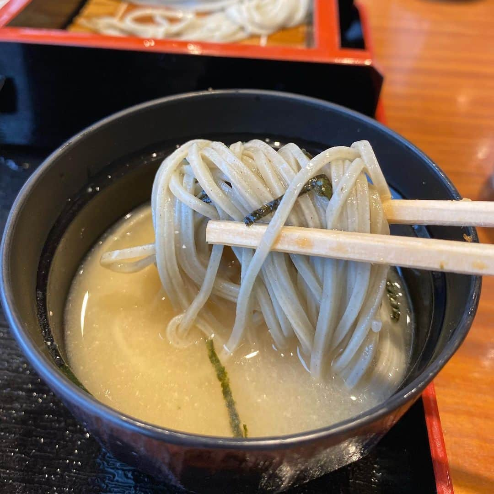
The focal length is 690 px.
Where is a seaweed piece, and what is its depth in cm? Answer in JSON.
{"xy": [226, 392], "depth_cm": 14.9}
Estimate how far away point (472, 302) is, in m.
0.13
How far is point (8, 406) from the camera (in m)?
0.15
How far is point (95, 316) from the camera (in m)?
0.16
